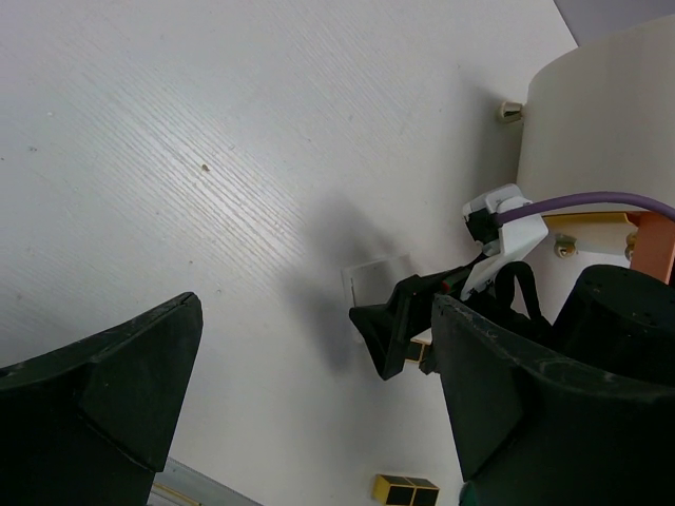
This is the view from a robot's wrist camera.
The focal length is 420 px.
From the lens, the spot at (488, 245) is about 27.9 centimetres away.
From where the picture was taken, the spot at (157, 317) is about 11.6 centimetres away.
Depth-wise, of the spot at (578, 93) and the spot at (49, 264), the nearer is the spot at (49, 264).
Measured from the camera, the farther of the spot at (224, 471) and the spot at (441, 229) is the spot at (441, 229).
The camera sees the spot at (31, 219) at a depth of 29.0 centimetres.
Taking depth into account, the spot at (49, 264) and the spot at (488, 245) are 31.1 centimetres apart.
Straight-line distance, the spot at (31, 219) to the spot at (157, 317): 24.3 centimetres.
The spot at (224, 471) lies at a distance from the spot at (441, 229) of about 33.0 centimetres.
